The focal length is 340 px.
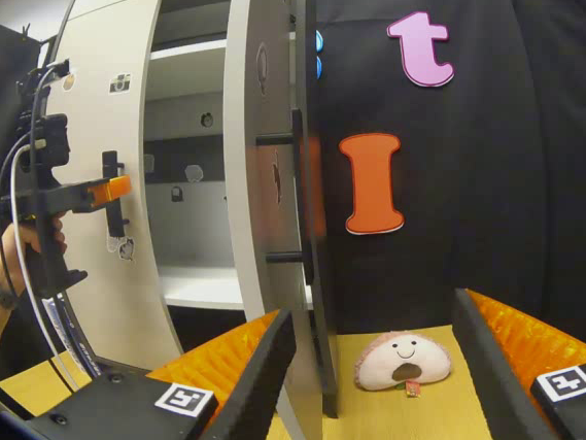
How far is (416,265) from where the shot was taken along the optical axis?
85.7cm

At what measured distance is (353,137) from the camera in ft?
2.76

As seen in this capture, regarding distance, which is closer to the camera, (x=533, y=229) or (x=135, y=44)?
(x=135, y=44)

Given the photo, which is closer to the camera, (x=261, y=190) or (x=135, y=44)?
(x=261, y=190)

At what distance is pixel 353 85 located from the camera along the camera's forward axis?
82.3 cm

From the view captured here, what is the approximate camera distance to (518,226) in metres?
0.76

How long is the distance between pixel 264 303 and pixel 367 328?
78.4 cm

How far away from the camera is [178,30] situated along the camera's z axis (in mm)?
620

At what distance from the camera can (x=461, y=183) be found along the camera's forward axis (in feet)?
2.61

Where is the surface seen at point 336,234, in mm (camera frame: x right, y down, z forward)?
(116, 45, 884)

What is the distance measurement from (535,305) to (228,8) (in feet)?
3.95

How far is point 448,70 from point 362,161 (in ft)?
1.30

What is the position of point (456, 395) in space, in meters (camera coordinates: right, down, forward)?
(0.302, 0.431, 0.531)

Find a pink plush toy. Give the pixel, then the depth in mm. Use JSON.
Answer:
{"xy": [405, 361], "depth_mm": 587}

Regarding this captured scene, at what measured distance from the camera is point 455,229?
816 mm

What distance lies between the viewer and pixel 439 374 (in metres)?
0.58

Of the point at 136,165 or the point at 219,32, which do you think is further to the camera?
the point at 219,32

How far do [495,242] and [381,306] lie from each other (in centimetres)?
38.5
